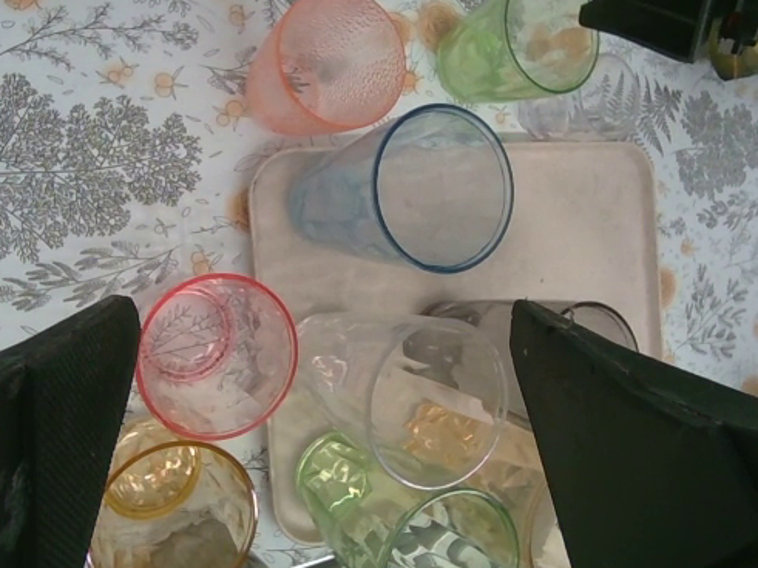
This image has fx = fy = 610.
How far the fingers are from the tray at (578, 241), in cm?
Distance is 43.1 cm.
